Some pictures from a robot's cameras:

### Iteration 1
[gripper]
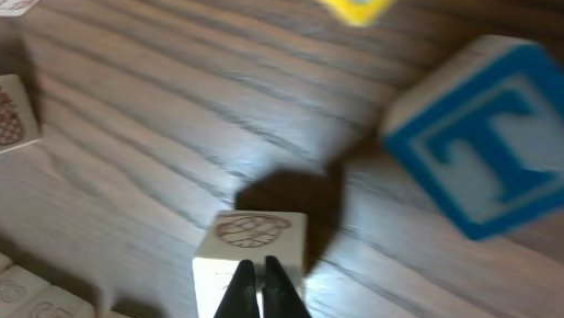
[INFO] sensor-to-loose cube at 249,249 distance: 11 cm

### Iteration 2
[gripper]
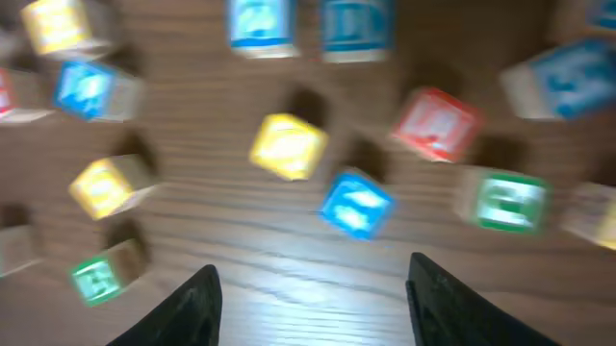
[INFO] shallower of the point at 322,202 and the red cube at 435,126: the red cube at 435,126
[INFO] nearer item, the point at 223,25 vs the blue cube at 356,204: the blue cube at 356,204
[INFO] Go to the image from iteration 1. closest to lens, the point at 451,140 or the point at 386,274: the point at 451,140
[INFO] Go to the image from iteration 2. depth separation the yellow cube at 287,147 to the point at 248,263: 5 cm
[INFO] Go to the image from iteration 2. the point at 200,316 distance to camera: 8 cm
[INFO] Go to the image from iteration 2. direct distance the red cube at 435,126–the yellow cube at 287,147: 8 cm
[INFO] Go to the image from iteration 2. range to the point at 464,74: 19 cm
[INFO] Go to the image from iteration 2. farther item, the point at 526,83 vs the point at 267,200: the point at 267,200
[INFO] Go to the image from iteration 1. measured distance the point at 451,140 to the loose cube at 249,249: 6 cm
